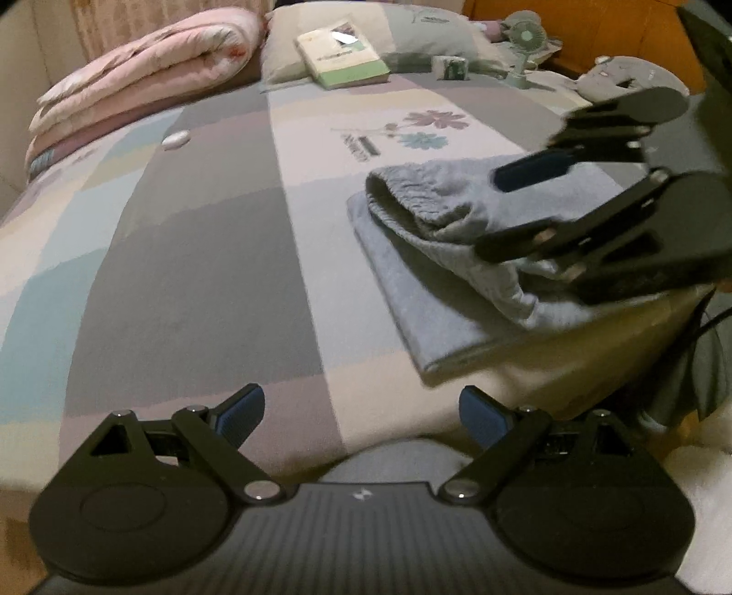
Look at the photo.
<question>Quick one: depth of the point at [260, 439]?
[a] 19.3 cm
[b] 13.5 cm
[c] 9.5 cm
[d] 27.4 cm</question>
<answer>a</answer>
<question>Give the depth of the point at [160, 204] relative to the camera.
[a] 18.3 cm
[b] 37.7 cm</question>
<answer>b</answer>
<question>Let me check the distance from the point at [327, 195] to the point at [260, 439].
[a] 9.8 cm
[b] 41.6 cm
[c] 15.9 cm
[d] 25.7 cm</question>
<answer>d</answer>
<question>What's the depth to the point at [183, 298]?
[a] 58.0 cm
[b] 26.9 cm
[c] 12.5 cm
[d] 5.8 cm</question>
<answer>b</answer>
